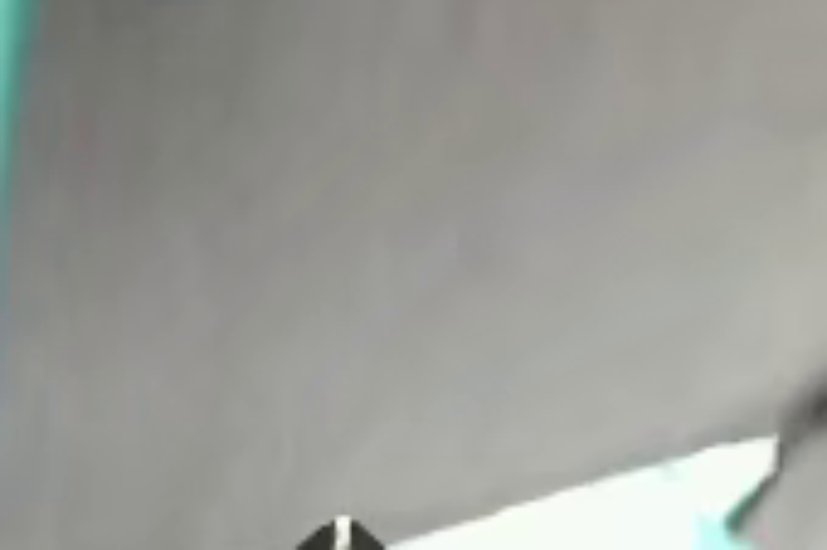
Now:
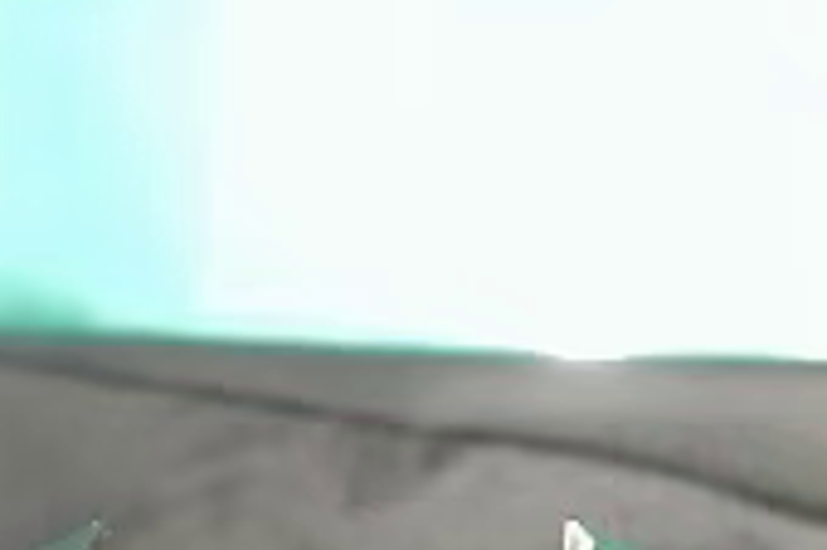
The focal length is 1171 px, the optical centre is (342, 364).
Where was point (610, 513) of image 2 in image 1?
out of view
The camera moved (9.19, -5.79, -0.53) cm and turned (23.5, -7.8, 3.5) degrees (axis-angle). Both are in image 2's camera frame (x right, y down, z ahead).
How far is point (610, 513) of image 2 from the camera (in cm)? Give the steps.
In image 1: out of view, so can't triangulate
Depth by eye ≈ 33.4 cm
